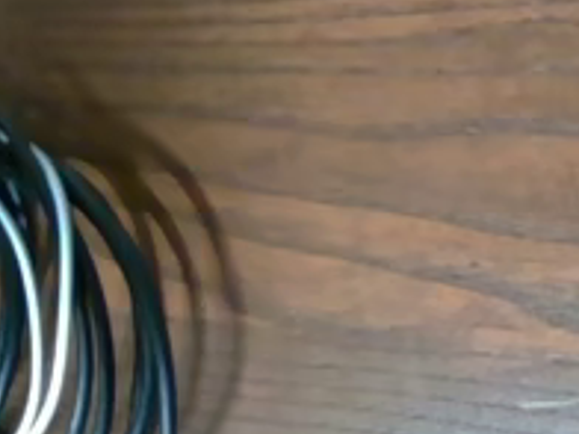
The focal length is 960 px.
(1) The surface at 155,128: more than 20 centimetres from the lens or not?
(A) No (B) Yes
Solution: B
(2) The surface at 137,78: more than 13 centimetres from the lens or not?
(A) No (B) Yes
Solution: B
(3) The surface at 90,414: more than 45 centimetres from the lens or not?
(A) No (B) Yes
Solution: A
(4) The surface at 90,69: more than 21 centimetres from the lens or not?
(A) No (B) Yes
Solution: B
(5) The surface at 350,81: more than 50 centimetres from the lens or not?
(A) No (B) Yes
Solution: A
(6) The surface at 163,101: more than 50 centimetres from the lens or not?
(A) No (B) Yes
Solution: A
